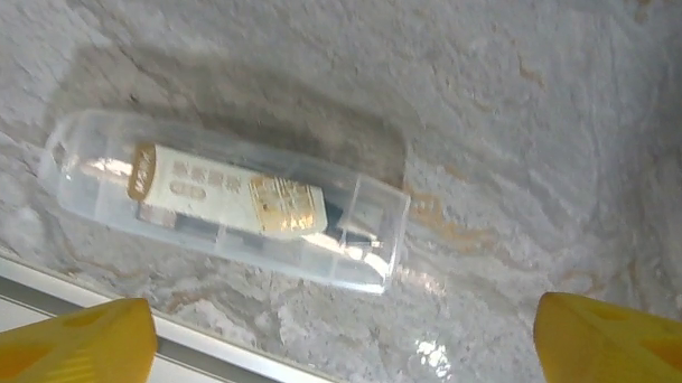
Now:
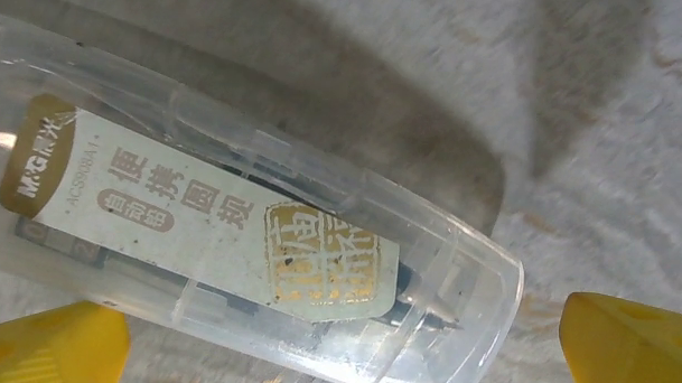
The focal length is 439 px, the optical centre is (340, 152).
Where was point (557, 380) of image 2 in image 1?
[476, 290]
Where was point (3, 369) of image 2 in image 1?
on the gripper
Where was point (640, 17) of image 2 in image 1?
[509, 46]
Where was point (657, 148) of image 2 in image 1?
[531, 128]
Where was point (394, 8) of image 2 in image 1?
[362, 39]
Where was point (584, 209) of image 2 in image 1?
[484, 165]
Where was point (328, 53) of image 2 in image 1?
[325, 62]
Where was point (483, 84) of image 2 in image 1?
[414, 82]
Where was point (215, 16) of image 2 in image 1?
[266, 41]
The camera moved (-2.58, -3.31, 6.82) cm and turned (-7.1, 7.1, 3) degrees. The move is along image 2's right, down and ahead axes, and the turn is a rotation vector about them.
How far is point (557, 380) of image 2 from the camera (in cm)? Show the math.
In image 1: (476, 290)
Lens distortion: small
Corrected for the turn = (476, 290) rotated by (7.1, -7.1, -3) degrees = (420, 224)
Parallax in y = 224 - 380 = -156 px
Pixels from centre = 224 - 152 = 72 px
Depth = (focal length × move down - pixels from centre × move ahead) / parallax = (439 × (-3.31) - 72 × 6.82) / (-156) = (-1453.09 - 491.04) / (-156) = -1944.13 / (-156) = 12.5 cm
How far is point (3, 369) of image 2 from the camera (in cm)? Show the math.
In image 1: it moves with the camera, so can't triangulate
Depth by eye ≈ 6.4 cm
